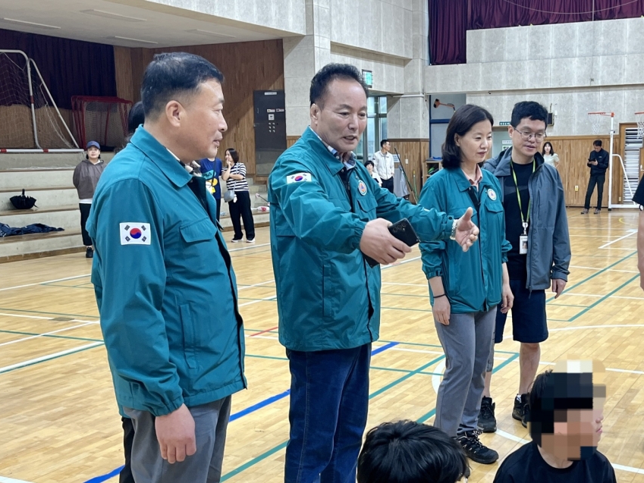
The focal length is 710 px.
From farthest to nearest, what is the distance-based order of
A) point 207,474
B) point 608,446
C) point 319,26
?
point 319,26
point 608,446
point 207,474

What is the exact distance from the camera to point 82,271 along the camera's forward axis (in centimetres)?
1000

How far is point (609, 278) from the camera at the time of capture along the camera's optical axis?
847 centimetres

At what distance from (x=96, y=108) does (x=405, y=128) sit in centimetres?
886

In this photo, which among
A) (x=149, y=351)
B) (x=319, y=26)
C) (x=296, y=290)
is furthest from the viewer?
(x=319, y=26)

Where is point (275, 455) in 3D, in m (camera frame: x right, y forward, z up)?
(-0.23, 3.51, -1.07)

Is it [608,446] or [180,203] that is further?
[608,446]

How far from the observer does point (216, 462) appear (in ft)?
6.79

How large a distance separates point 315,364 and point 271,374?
8.50 ft

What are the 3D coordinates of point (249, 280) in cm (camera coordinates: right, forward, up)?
(-92, 890, -49)

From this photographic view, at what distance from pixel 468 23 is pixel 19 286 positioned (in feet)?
50.0

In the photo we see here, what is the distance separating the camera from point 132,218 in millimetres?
1712

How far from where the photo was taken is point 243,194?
491 inches

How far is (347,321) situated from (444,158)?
1191mm

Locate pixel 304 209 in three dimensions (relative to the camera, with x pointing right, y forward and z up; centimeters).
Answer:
(-5, 203, 9)

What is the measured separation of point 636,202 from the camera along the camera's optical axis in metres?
3.30

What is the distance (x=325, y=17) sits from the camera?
1594 centimetres

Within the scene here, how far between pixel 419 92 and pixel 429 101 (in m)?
0.83

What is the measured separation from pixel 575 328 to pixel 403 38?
15417 mm

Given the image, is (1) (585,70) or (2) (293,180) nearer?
(2) (293,180)

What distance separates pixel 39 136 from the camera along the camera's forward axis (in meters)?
16.3

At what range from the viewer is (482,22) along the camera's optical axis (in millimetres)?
19705

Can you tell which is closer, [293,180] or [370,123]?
[293,180]
